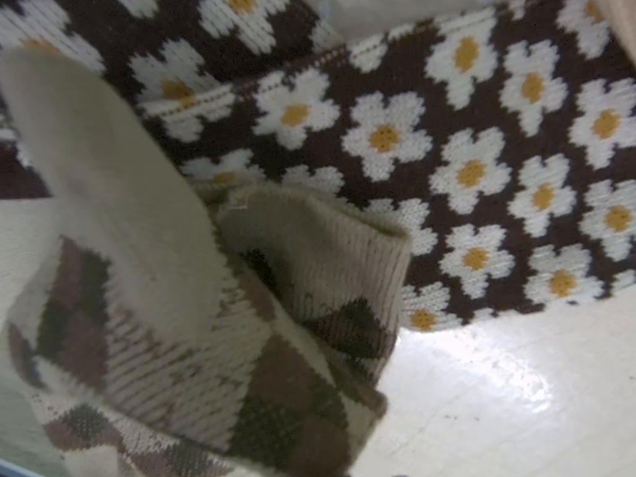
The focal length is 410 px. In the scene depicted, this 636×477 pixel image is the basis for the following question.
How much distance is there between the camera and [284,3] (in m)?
0.100

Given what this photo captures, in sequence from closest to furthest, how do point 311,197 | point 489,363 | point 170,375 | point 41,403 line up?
1. point 170,375
2. point 311,197
3. point 489,363
4. point 41,403

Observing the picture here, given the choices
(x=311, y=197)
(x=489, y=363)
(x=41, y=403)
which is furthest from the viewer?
(x=41, y=403)

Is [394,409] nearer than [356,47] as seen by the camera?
No

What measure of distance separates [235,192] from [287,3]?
4.2 cm

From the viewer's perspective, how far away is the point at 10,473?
19.1 centimetres

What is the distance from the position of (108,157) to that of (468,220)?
78 millimetres

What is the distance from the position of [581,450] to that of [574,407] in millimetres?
20

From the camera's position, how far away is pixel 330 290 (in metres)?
0.112

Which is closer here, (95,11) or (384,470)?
(95,11)

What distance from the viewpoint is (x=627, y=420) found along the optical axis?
131 mm

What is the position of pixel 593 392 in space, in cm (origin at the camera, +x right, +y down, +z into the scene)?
(9.8, 5.1, 13.0)

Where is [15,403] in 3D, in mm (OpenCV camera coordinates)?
(-114, 61, 176)

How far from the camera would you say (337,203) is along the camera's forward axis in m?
0.102

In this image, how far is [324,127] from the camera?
0.314 ft

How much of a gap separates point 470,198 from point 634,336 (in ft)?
0.265

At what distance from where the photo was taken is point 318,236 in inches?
4.05

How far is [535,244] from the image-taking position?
0.105 meters

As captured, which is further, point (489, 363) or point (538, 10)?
point (489, 363)

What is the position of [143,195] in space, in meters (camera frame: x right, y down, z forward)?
(-0.029, -0.006, 0.078)

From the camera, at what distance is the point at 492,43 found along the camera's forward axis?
3.58 inches

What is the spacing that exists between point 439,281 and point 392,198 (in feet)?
0.083

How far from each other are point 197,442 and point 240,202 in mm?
49
